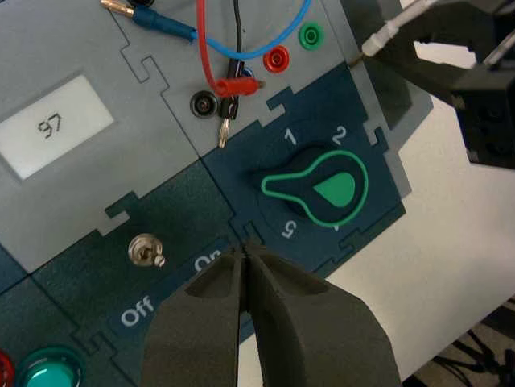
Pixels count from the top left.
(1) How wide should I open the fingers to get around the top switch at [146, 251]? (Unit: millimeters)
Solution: 18 mm
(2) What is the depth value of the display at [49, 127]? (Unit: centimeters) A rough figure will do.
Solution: 16 cm
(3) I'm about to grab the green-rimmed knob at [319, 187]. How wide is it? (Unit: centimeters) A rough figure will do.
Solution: 5 cm
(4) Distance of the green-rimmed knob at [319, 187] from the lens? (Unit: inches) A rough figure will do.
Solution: 7 in
